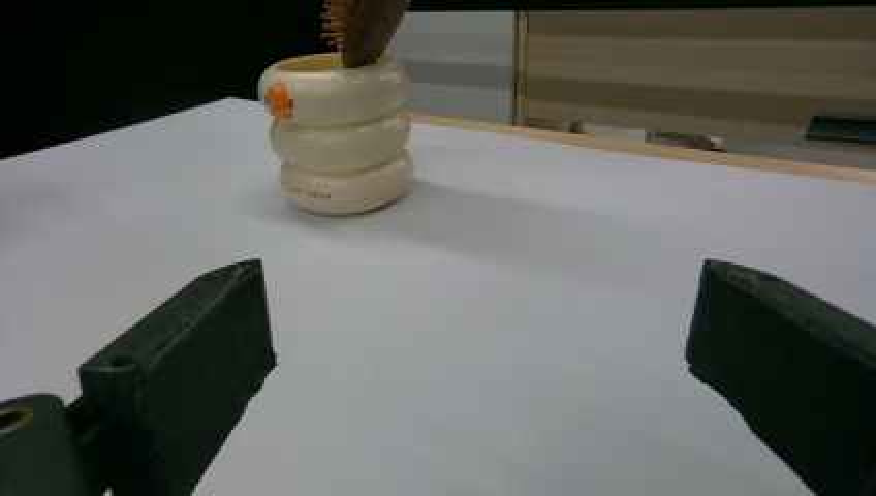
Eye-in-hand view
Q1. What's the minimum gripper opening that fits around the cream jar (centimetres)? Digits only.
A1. 9.5

